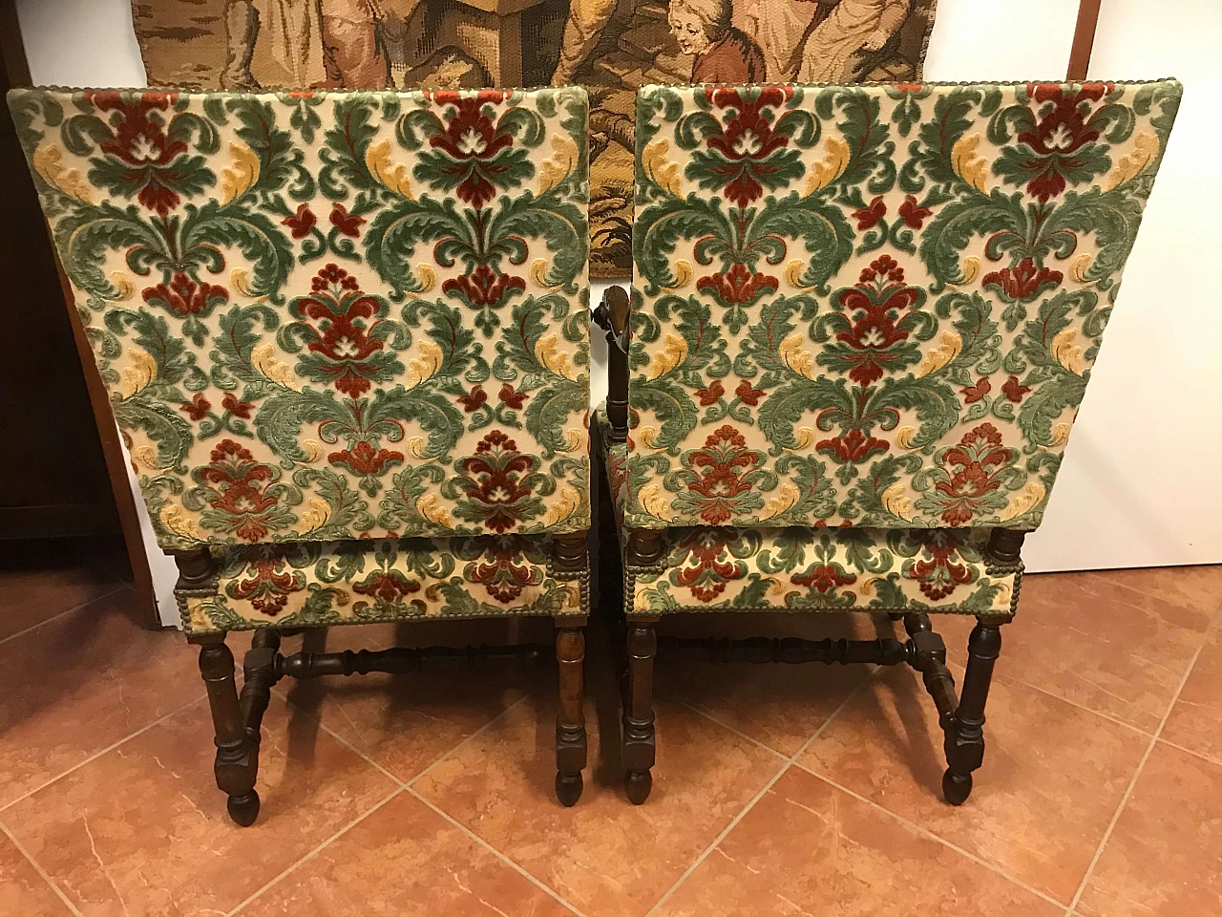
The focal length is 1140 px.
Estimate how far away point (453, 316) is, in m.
1.454
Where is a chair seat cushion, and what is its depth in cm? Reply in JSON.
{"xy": [811, 566], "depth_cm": 166.7}
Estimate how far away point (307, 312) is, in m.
1.436
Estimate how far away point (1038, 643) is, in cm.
229.0
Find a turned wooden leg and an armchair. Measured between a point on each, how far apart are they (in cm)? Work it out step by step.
Turned wooden leg: at (230, 729), depth ≈ 174.7 cm
Armchair: at (339, 363), depth ≈ 147.2 cm
Gap in the image plane ≈ 58.4 cm
Depth gap = 174.7 - 147.2 = 27.5 cm
Total distance = sqrt(gap in the image plane^2 + depth gap^2) = sqrt(58.4^2 + 27.5^2) = 64.6 cm
